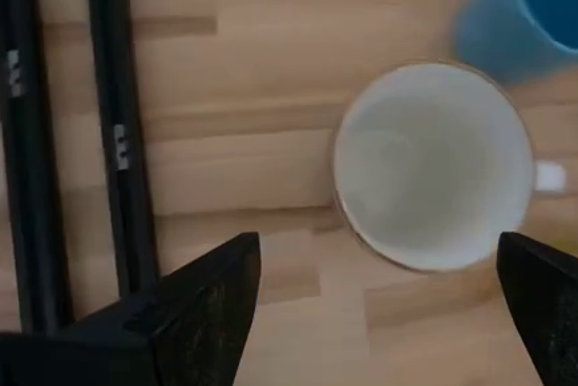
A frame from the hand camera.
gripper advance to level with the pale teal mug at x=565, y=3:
20 cm
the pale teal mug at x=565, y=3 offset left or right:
Right by 13 cm
